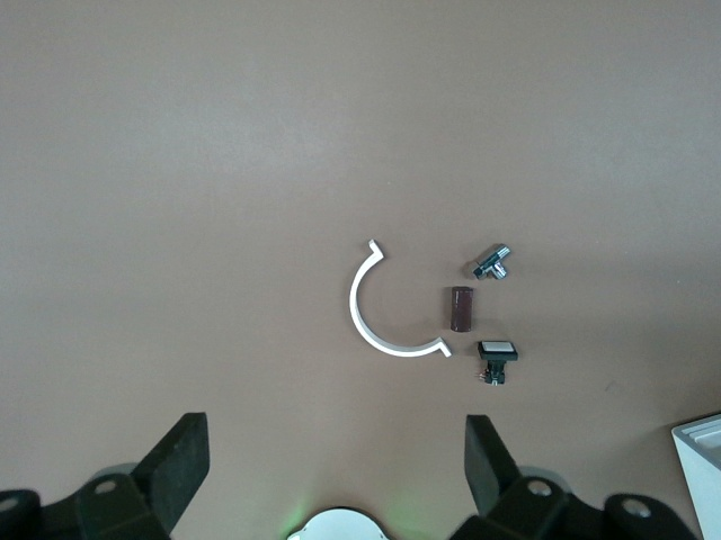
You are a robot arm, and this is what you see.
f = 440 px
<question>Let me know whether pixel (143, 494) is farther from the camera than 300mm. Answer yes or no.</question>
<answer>no</answer>
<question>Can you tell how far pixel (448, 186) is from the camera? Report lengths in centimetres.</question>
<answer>Around 60.5cm.</answer>
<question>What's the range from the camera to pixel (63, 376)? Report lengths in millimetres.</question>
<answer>Roughly 707mm from the viewpoint.</answer>
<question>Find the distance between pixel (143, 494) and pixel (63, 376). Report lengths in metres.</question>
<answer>Straight line: 0.742m.</answer>
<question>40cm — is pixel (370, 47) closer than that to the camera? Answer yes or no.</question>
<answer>no</answer>
